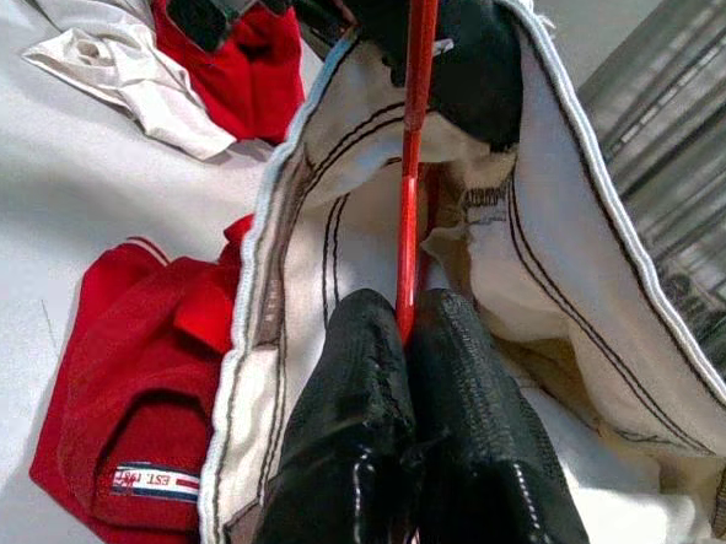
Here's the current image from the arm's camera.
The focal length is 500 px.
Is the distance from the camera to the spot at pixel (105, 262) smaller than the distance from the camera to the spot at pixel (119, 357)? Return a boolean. false
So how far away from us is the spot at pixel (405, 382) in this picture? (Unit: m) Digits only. 0.066
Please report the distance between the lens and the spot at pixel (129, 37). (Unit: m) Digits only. 0.375
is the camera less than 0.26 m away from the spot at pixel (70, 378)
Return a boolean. true
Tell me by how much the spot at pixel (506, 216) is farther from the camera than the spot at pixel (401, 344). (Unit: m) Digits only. 0.111
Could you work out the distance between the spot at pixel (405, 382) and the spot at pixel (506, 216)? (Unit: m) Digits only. 0.134
